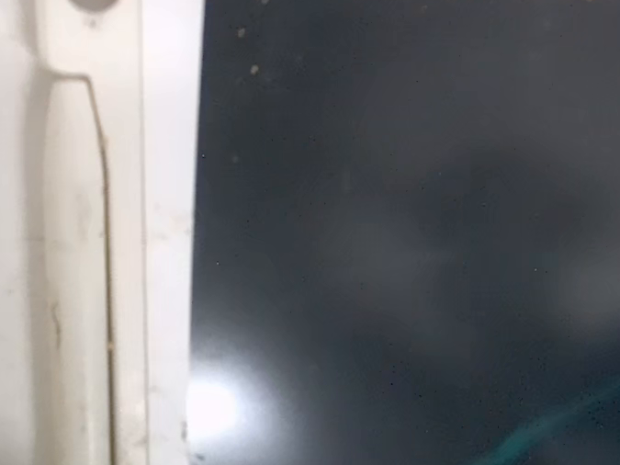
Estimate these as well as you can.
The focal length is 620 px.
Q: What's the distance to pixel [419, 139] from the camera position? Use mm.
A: 111 millimetres
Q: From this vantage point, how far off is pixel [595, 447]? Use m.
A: 0.150 metres
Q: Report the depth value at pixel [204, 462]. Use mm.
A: 98 millimetres
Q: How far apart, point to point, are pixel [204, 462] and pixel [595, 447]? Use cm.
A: 8.6 centimetres
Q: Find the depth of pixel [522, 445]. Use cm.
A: 13.8 centimetres
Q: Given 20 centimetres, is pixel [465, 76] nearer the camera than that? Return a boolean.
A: True
